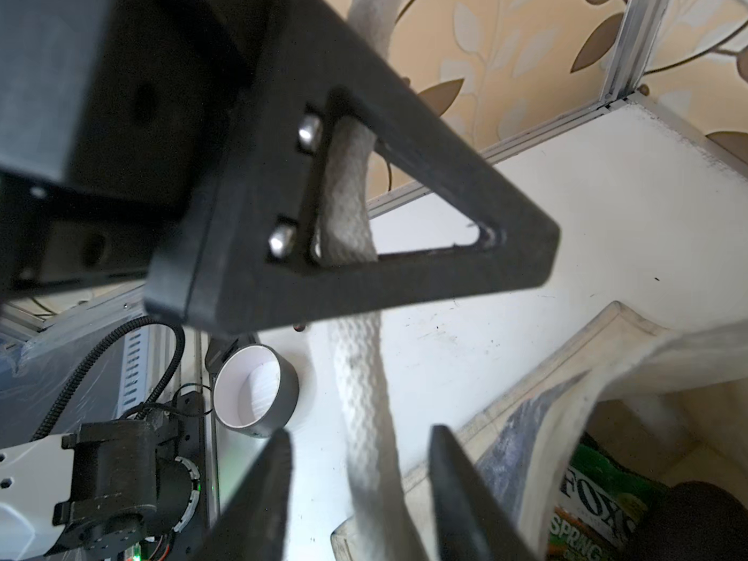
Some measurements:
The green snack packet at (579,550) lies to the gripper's right.
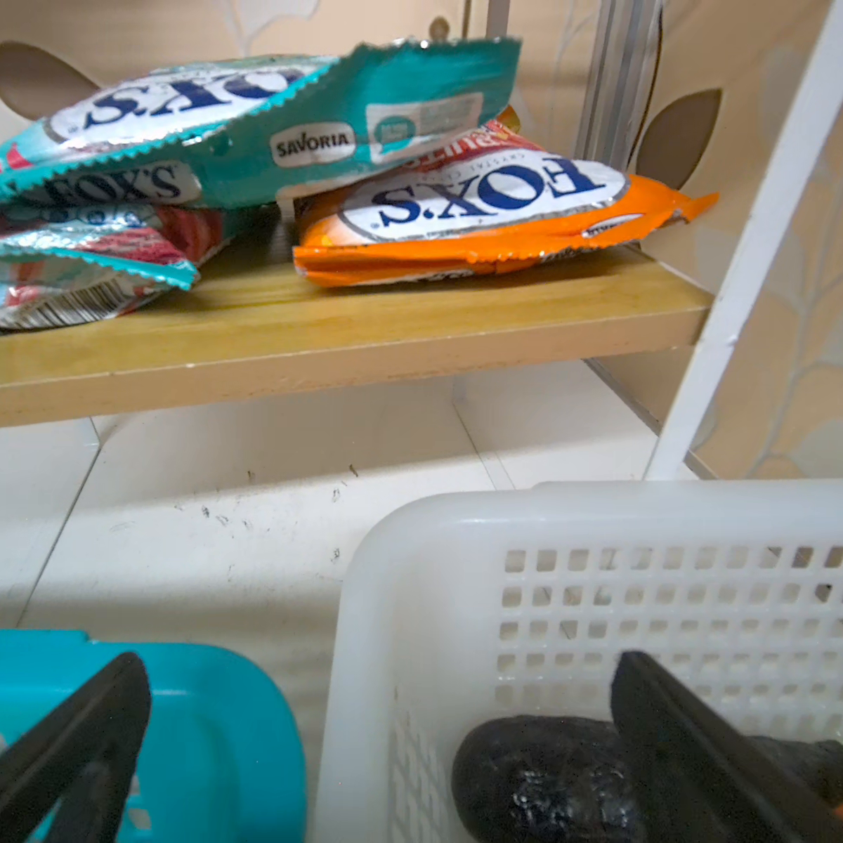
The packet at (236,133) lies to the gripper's left.
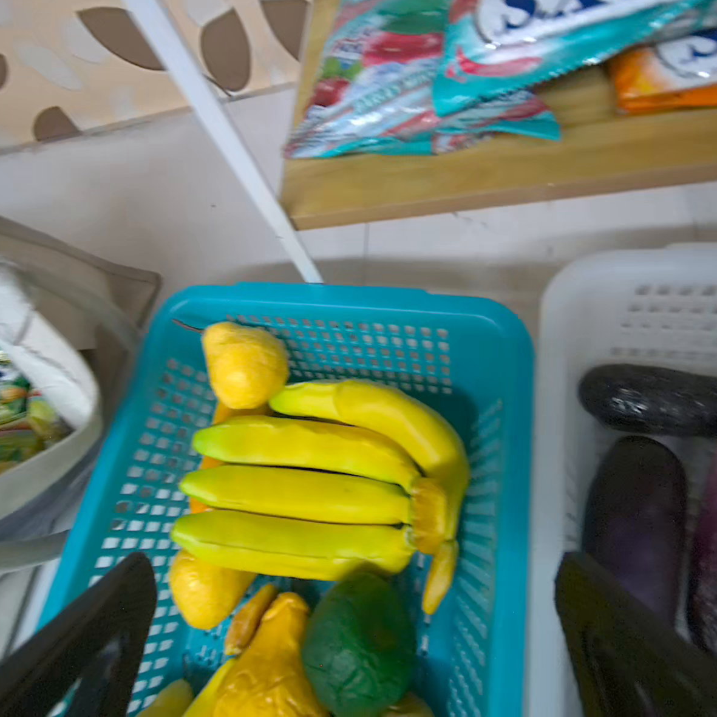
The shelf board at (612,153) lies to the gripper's right.
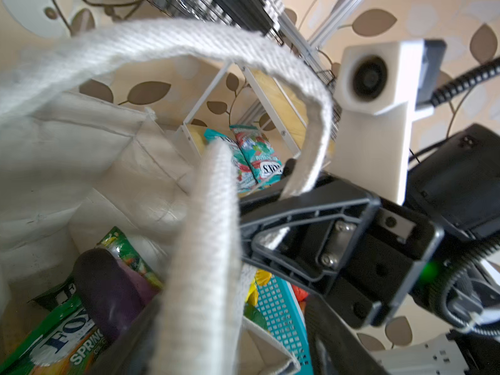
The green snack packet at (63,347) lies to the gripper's left.
